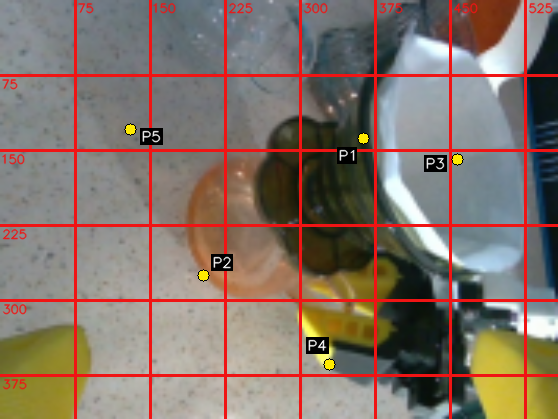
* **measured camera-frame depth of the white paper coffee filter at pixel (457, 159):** 148 mm
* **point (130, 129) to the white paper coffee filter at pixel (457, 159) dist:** 199 mm
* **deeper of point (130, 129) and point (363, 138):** Point (130, 129)
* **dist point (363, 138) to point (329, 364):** 166 mm
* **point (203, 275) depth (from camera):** 264 mm
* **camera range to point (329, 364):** 244 mm
